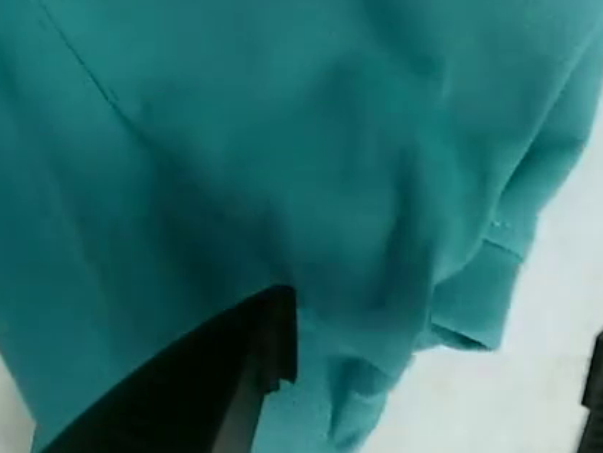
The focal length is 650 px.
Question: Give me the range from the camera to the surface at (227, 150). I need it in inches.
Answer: 5.9 in

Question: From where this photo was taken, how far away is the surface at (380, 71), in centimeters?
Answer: 14.7 cm

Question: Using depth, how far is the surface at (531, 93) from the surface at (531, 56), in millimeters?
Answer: 8 mm

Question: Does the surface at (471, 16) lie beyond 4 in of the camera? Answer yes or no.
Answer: Yes

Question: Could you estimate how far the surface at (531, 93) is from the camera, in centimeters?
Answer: 14.2 cm

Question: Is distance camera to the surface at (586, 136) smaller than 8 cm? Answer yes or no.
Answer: No

